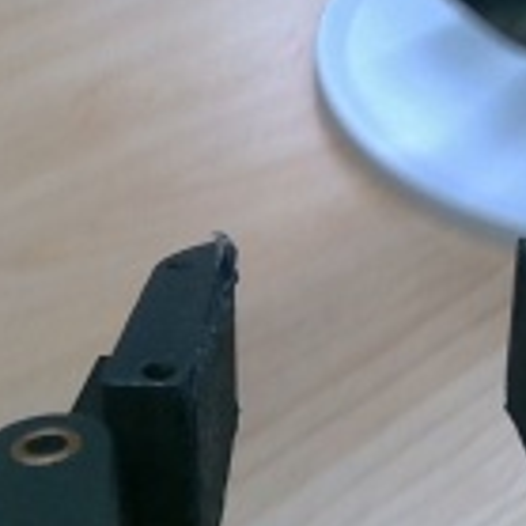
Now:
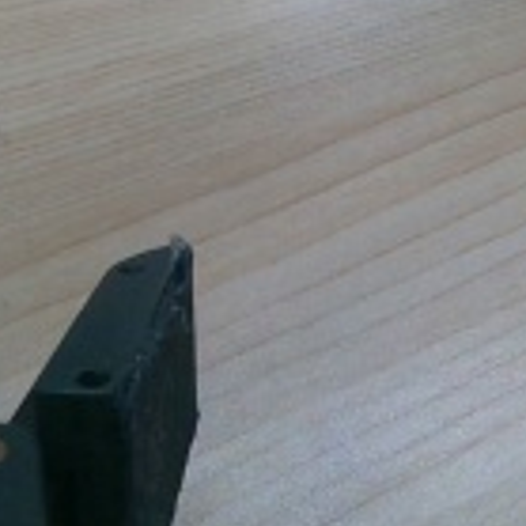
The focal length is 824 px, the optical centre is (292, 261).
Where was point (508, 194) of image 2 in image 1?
[320, 512]
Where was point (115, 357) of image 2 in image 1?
on the gripper
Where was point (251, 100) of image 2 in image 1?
hidden
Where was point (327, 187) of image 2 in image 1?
out of view
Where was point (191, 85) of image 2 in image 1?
hidden
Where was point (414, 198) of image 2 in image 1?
out of view
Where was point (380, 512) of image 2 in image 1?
out of view
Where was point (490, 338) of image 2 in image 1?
out of view
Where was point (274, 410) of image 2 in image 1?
out of view
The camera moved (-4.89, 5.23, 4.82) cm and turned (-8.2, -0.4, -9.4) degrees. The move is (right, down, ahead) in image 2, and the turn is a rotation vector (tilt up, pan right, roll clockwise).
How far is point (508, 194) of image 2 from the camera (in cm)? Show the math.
Match in image 1: (320, 512)
Lens distortion: small
Without the rotation = (320, 512) rotated by (8.2, 0.4, 9.4) degrees = (294, 390)
Disparity in x = 294 - 508 = -214 px
Pixels from centre = 294 - 292 = 2 px
Depth = (focal length · move right - pixels from centre · move ahead) / disparity = (824 · (-4.89) - 2 · 4.82) / (-214) = (-4029.36 - 9.64) / (-214) = -4039 / (-214) = 18.9 cm
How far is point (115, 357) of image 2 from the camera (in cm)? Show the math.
Match in image 1: it moves with the camera, so can't triangulate
Depth by eye ≈ 7.9 cm
